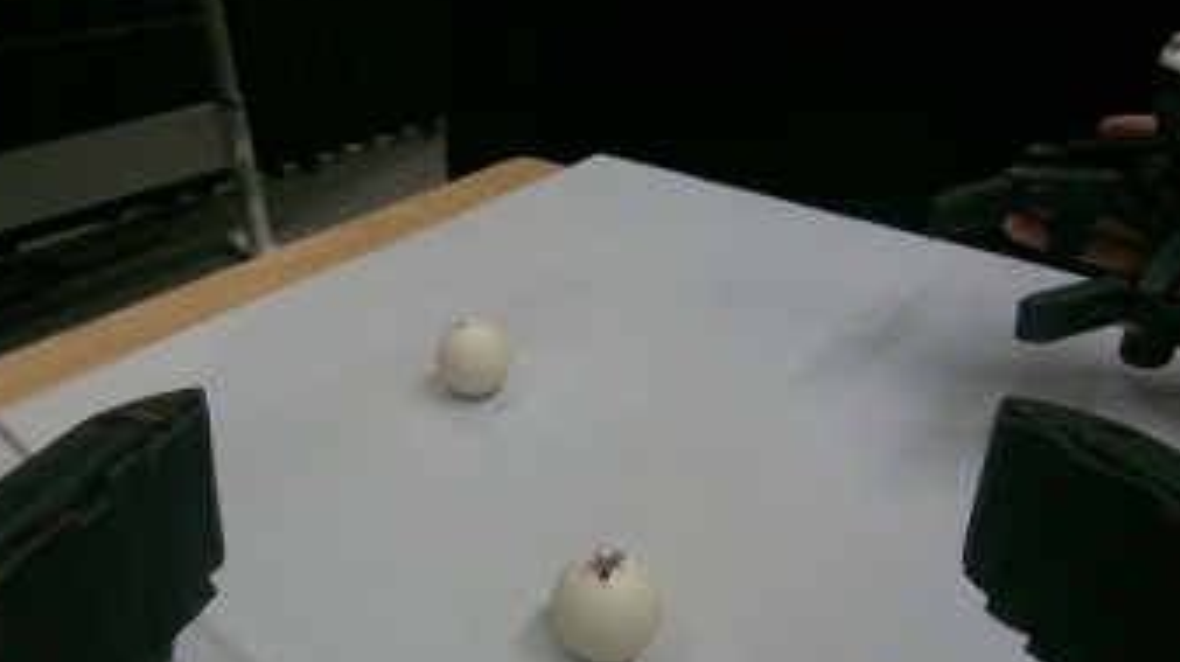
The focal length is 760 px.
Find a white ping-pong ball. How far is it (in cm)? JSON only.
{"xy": [607, 593], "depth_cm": 26.1}
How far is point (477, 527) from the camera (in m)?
0.34
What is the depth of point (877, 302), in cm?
50.0
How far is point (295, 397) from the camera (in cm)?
41.5
